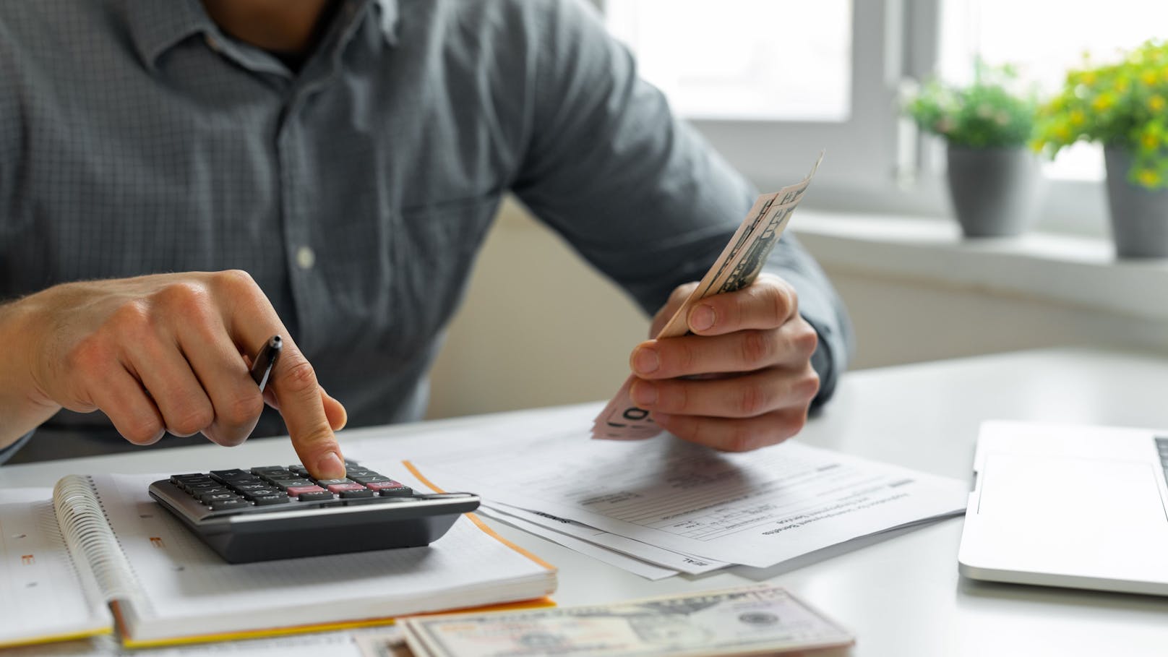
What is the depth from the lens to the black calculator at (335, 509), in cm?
54.4
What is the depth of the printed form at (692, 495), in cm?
74.9
